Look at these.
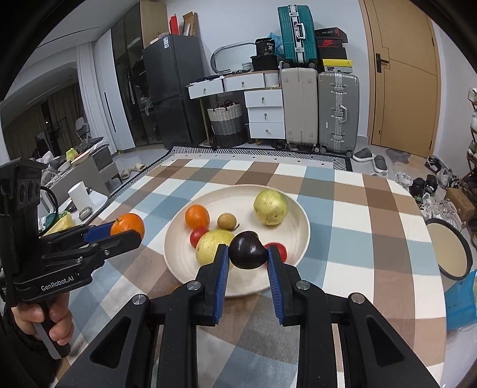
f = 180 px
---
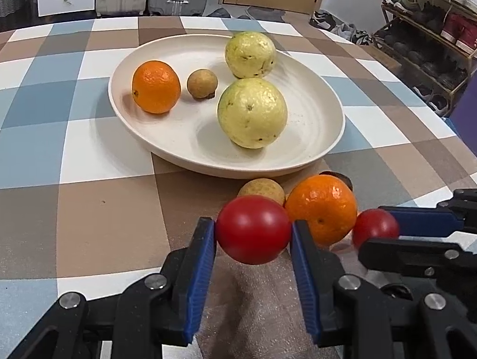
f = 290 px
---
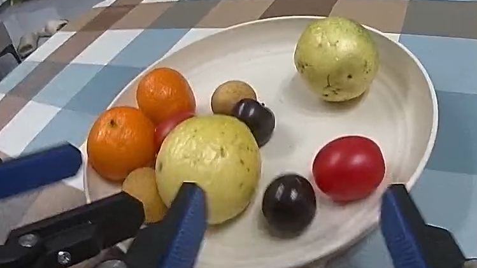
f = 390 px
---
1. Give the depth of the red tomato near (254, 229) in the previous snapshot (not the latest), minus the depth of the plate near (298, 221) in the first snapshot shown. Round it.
-16cm
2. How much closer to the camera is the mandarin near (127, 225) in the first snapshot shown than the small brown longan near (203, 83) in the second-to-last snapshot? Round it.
9cm
